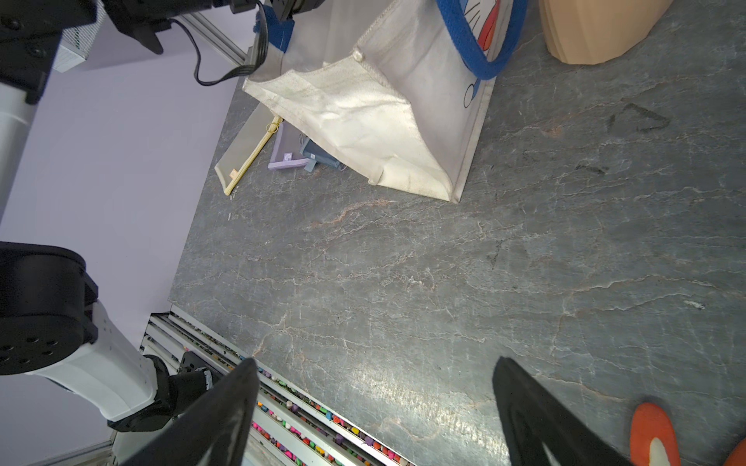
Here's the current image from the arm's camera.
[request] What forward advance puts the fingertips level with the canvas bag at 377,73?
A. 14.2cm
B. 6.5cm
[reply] A
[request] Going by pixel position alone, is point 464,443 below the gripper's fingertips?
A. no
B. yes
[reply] B
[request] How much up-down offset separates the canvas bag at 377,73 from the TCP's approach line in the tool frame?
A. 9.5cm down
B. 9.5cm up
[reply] B
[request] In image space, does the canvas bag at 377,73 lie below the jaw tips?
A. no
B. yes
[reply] A
